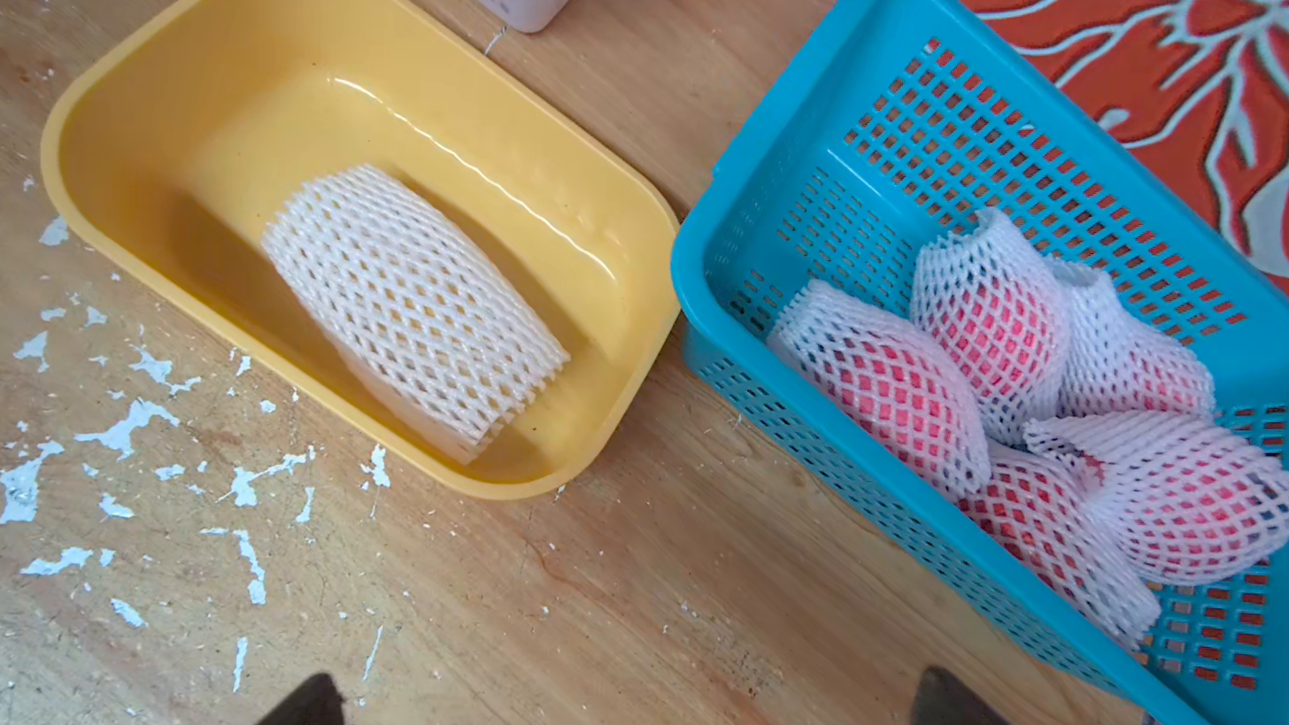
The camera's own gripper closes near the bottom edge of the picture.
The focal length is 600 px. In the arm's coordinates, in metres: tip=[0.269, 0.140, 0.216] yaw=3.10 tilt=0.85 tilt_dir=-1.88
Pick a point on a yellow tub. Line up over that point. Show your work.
Yellow tub: at (74, 113)
Going straight down, the gripper lands at: (505, 631)
Error right in the picture ≈ -0.182 m
Error up in the picture ≈ 0.174 m
Picture right, in the arm's axes = (cos(yaw), sin(yaw)) = (cos(3.10), sin(3.10)) = (-0.999, 0.042)
Picture up, in the arm's axes = (-sin(yaw), cos(yaw)) = (-0.042, -0.999)
Move = error right · picture right + error up · picture up = -0.182 · (-0.999, 0.042) + 0.174 · (-0.042, -0.999) = (0.175, -0.181) m
Goal = tip + move = (0.269, 0.140) + (0.175, -0.181) = (0.444, -0.041) m
Distance to move = √(0.175² + (-0.181)²) = 0.252 m
Lined up to begin with (within 0.02 m)? 0.252 ≥ 0.02, so no
